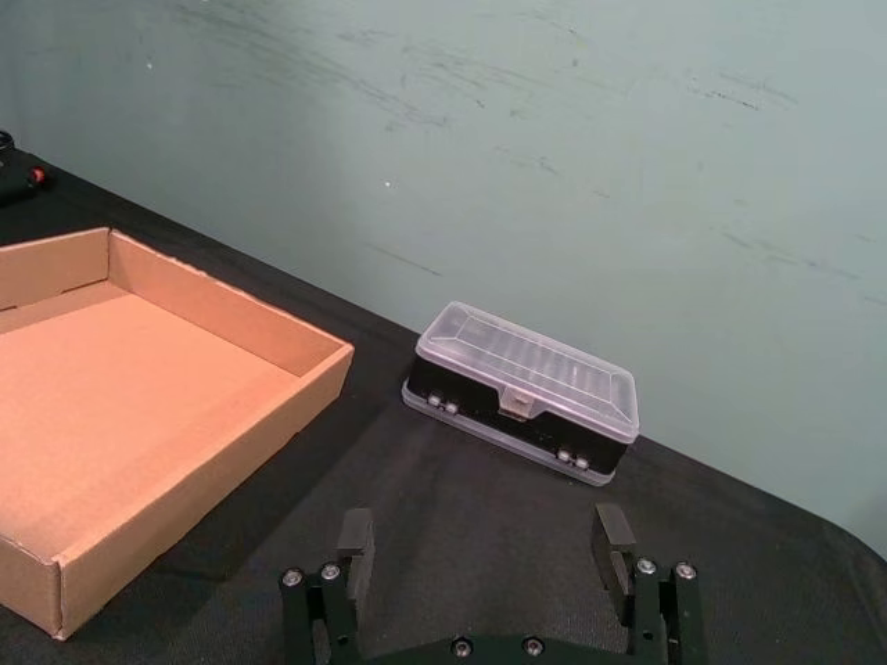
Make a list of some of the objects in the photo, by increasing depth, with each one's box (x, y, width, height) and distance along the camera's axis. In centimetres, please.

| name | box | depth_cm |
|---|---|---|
| brown cardboard box | [0, 229, 353, 411] | 30.8 |
| clear plastic organizer box | [403, 302, 236, 183] | 35.0 |

